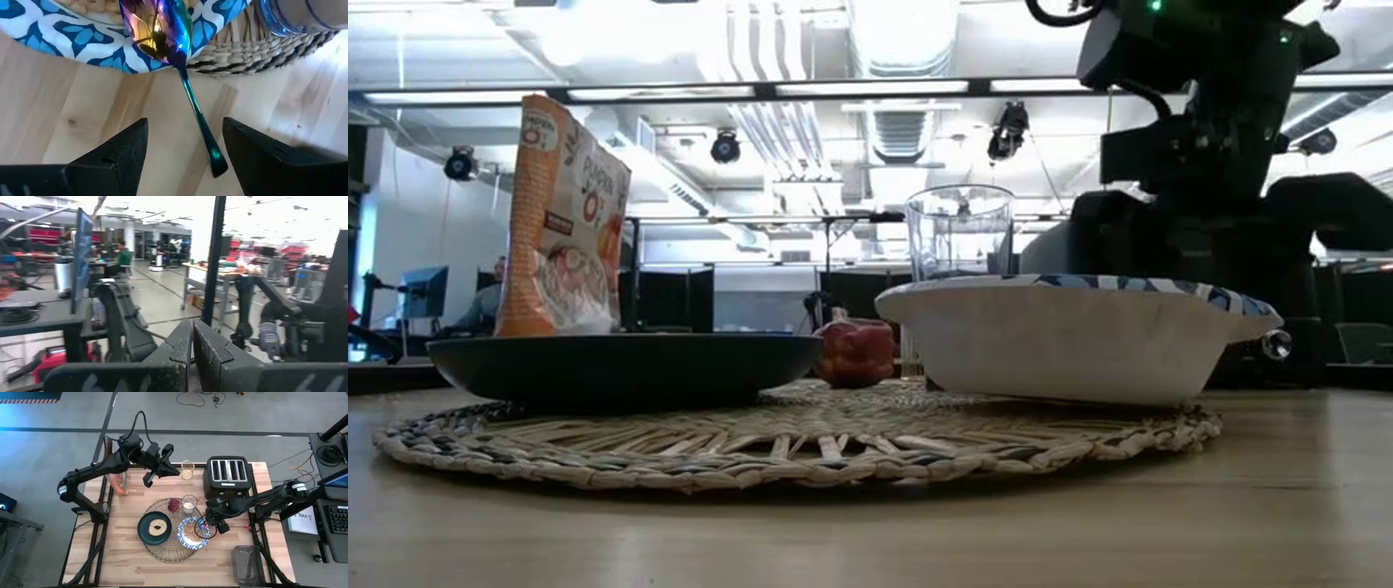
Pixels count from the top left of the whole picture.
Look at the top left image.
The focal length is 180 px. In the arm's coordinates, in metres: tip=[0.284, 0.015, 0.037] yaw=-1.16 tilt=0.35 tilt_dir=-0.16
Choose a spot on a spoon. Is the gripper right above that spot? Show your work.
Spoon: at (185, 83)
Spot straight below the gripper: (175, 115)
Error right in the image ≈ 0.008 m
Error up in the image ≈ 0.027 m
Image right, in the arm's axes = (cos(yaw), sin(yaw)) = (cos(-1.16), sin(-1.16)) = (0.399, -0.917)
Image up, in the arm's axes = (-sin(yaw), cos(yaw)) = (0.917, 0.399)
Move = error right × image right + error up × image up = 0.008 × (0.399, -0.917) + 0.027 × (0.917, 0.399) = (0.028, 0.003) m
Goal = tip + move = (0.284, 0.015) + (0.028, 0.003) = (0.312, 0.018) m
Distance to move = √(0.028² + 0.003²) = 0.028 m
Lined up (within 0.02 m)? 0.028 ≥ 0.02, so no
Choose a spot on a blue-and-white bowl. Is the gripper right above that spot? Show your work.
Blue-and-white bowl: at (71, 40)
Spot straight below the gripper: (175, 115)
Error right in the image ≈ -0.068 m
Error up in the image ≈ 0.050 m
Image right, in the arm's axes = (cos(yaw), sin(yaw)) = (cos(-1.16), sin(-1.16)) = (0.399, -0.917)
Image up, in the arm's axes = (-sin(yaw), cos(yaw)) = (0.917, 0.399)
Move = error right × image right + error up × image up = -0.068 × (0.399, -0.917) + 0.050 × (0.917, 0.399) = (0.019, 0.082) m
Goal = tip + move = (0.284, 0.015) + (0.019, 0.082) = (0.303, 0.097) m
Distance to move = √(0.019² + 0.082²) = 0.084 m
Lined up (within 0.02 m)? 0.084 ≥ 0.02, so no
